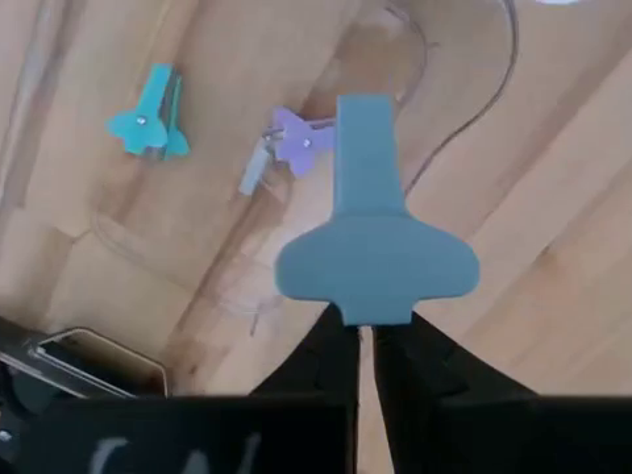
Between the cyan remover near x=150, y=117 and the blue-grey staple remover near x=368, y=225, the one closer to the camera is the blue-grey staple remover.
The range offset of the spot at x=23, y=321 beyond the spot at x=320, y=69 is 10 cm.
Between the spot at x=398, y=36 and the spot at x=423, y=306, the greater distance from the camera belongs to the spot at x=423, y=306.
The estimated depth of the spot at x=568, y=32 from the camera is 23 cm.
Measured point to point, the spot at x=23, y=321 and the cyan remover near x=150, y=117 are 23 cm apart.
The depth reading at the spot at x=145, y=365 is 35 cm.
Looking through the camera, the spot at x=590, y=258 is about 28 cm away.
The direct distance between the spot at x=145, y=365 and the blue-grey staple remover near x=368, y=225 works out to 32 cm.
